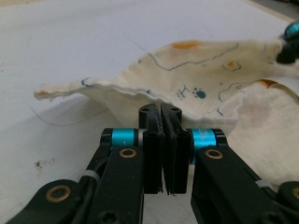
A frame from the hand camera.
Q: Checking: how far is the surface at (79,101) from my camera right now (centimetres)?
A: 17.6 centimetres
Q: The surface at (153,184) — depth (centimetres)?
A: 8.1 centimetres
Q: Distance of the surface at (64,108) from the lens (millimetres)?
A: 168 millimetres
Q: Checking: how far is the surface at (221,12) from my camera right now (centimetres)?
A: 38.6 centimetres
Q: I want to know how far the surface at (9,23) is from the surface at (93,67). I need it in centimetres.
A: 13.1 centimetres
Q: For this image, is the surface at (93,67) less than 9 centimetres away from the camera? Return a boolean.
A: False
